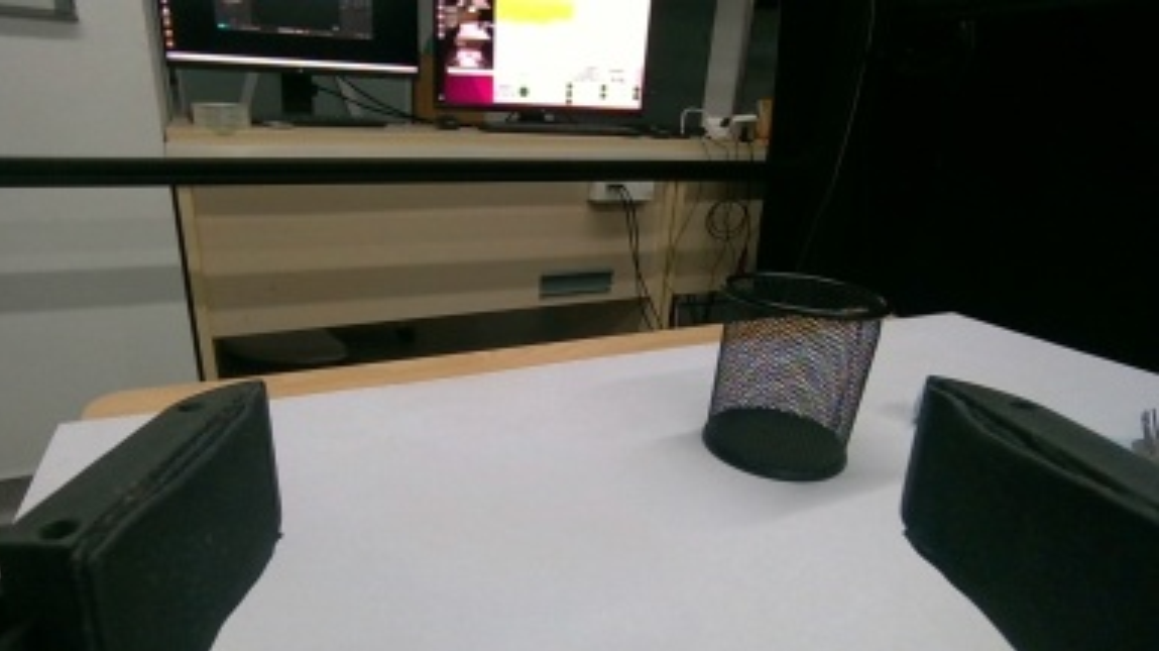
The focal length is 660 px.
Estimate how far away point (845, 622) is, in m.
0.257
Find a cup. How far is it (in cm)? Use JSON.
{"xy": [800, 322], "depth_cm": 32.8}
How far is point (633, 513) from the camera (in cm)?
32.4
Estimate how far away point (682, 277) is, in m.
1.834
